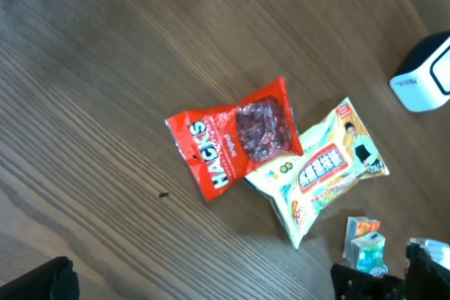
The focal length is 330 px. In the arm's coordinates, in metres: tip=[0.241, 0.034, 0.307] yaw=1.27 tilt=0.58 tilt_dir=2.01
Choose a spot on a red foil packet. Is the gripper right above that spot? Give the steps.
Red foil packet: pixel (231, 137)
Where the gripper would land: (120, 166)
Offset right in the image: about 0.128 m
Offset up in the image: about 0.036 m
Image right, in the arm's axes = (cos(yaw), sin(yaw)) = (cos(1.27), sin(1.27)) = (0.296, 0.955)
Image up, in the arm's axes = (-sin(yaw), cos(yaw)) = (-0.955, 0.296)
Move = offset right * image right + offset up * image up = 0.128 * (0.296, 0.955) + 0.036 * (-0.955, 0.296) = (0.004, 0.133) m
New position = tip + move = (0.241, 0.034) + (0.004, 0.133) = (0.245, 0.167) m
Distance to move = sqrt(0.004^2 + 0.133^2) = 0.133 m
Lined up (within 0.02 m)? 0.133 >= 0.02, so no
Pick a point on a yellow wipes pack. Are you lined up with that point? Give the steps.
Yellow wipes pack: pixel (305, 180)
Where the gripper would land: (120, 166)
Offset right in the image: about 0.248 m
Offset up in the image: about -0.026 m
Image right, in the arm's axes = (cos(yaw), sin(yaw)) = (cos(1.27), sin(1.27)) = (0.296, 0.955)
Image up, in the arm's axes = (-sin(yaw), cos(yaw)) = (-0.955, 0.296)
Move = offset right * image right + offset up * image up = 0.248 * (0.296, 0.955) + (-0.026) * (-0.955, 0.296) = (0.098, 0.229) m
New position = tip + move = (0.241, 0.034) + (0.098, 0.229) = (0.339, 0.263) m
Distance to move = sqrt(0.098^2 + 0.229^2) = 0.249 m
Lined up (within 0.02 m)? 0.249 >= 0.02, so no
